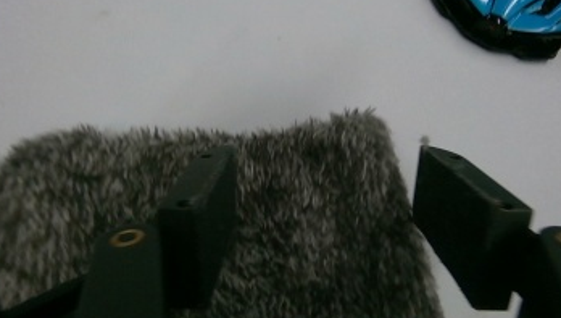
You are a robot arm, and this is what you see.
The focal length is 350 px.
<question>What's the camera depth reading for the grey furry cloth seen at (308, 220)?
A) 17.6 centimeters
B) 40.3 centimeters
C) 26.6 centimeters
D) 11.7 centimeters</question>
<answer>D</answer>
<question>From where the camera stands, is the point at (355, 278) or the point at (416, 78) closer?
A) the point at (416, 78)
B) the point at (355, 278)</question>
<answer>B</answer>
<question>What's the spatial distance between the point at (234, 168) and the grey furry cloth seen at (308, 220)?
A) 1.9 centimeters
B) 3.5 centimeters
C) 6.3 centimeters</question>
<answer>B</answer>
